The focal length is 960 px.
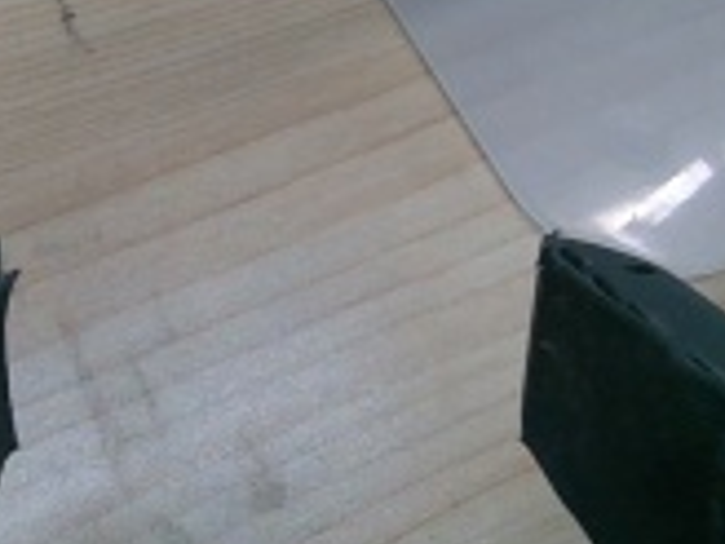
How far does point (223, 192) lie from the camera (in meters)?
0.171

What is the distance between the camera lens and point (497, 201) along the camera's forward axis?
7.07 inches

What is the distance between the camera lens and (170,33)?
0.184 metres

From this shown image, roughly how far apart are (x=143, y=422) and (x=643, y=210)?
0.316 ft

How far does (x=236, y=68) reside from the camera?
18.2 centimetres

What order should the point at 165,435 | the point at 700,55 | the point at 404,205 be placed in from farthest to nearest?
the point at 700,55 > the point at 404,205 > the point at 165,435

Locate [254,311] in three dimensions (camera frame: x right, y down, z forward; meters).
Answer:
(-0.019, 0.007, 0.163)

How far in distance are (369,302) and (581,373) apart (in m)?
0.072

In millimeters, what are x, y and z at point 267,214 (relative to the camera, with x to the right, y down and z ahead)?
(-17, -10, 171)

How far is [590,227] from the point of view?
7.10 inches

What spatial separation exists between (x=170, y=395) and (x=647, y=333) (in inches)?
3.44

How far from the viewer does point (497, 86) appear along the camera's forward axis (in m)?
0.190

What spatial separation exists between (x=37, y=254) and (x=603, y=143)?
0.105m

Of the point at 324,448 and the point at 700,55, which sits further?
the point at 700,55

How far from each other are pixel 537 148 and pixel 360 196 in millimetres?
35

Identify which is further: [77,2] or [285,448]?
[77,2]

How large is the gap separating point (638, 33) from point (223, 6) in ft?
0.268

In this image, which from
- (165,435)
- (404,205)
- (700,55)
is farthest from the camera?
(700,55)

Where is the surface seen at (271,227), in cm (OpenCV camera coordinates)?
(-1.6, -0.8, 17.0)

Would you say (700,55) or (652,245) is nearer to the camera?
(652,245)

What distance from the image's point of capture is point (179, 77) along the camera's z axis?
180 mm

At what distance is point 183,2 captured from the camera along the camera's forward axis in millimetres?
187

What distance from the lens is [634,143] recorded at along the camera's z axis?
189 mm
